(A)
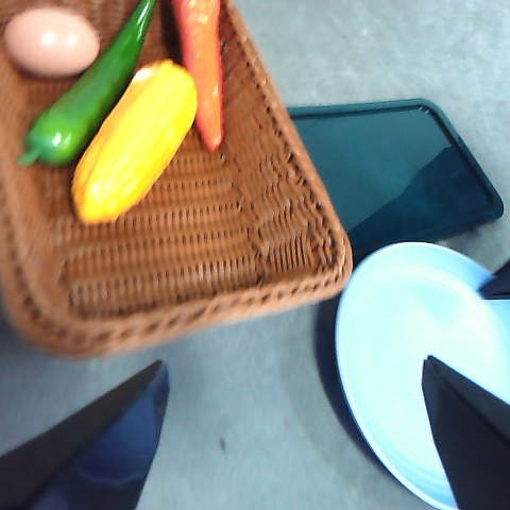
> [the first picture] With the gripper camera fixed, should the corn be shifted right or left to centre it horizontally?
right
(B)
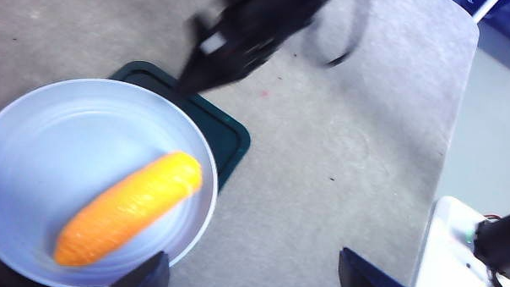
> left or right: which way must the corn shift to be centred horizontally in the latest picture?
right
